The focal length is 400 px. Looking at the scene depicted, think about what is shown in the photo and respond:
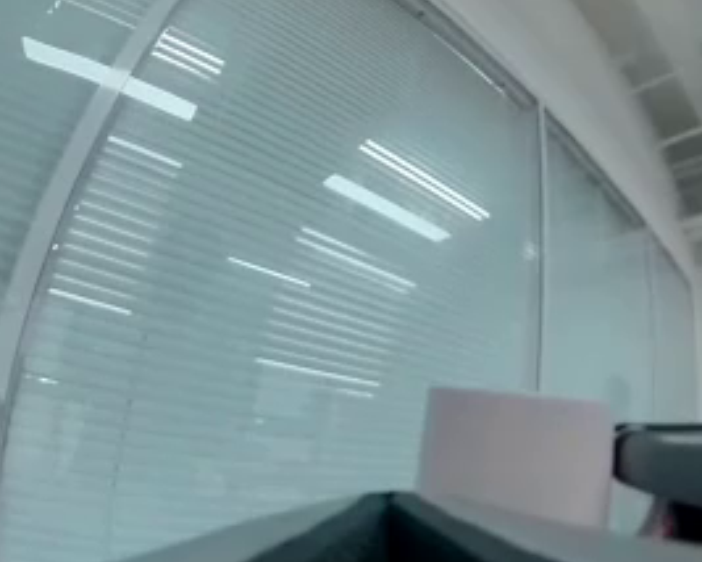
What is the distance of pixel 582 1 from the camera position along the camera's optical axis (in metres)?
2.113

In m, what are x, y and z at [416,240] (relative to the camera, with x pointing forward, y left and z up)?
(0.937, -0.157, 0.098)

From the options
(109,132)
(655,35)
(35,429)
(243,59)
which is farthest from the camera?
(655,35)

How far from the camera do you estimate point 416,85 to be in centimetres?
105.7

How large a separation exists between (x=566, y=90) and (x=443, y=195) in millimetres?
1243

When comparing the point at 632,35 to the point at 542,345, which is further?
the point at 632,35

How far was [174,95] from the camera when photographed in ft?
2.168

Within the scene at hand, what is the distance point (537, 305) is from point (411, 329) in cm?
56.4

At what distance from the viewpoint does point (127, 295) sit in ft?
1.862

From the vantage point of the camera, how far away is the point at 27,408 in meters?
0.453

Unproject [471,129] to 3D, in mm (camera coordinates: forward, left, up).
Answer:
(1165, -372, 473)

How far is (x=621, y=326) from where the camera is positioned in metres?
1.595

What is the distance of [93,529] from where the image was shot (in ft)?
1.525

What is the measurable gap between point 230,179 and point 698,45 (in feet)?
10.109

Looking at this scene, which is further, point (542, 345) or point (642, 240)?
point (642, 240)

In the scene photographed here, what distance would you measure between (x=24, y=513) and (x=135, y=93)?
690mm

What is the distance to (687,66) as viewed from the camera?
202.7 centimetres
